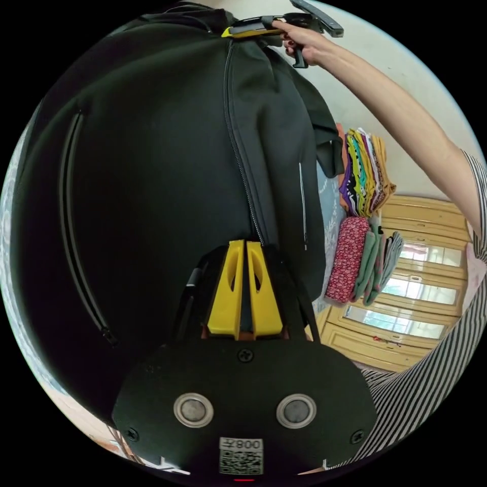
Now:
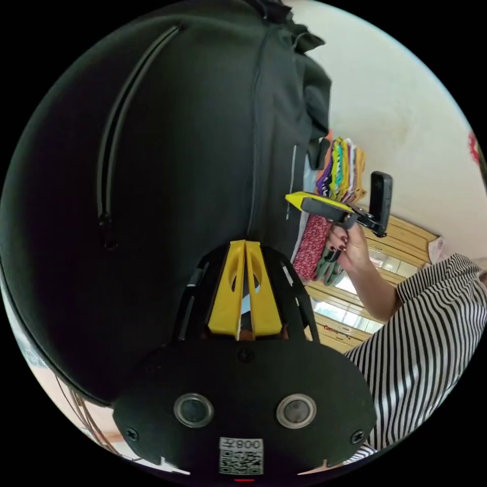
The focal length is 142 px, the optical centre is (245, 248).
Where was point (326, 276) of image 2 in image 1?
[364, 292]
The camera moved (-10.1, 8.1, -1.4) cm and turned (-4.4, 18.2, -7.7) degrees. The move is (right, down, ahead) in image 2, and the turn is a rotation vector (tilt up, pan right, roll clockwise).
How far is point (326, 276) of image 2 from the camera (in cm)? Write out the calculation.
Match in image 1: (364, 292)
Lens distortion: too large to triangulate
Depth ~ 73.6 cm
